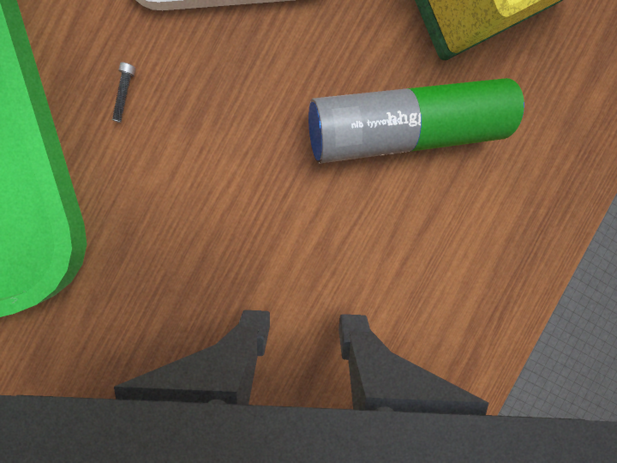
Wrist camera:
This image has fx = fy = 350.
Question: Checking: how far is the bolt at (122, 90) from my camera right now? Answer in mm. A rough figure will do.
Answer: 113 mm

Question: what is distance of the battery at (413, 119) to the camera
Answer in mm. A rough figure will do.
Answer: 111 mm

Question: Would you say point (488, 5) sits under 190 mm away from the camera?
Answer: Yes

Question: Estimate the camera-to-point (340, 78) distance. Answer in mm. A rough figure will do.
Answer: 127 mm

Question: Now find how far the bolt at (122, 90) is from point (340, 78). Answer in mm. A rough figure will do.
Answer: 73 mm

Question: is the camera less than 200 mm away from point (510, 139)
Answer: Yes

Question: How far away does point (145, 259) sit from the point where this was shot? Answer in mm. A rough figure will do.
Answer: 122 mm

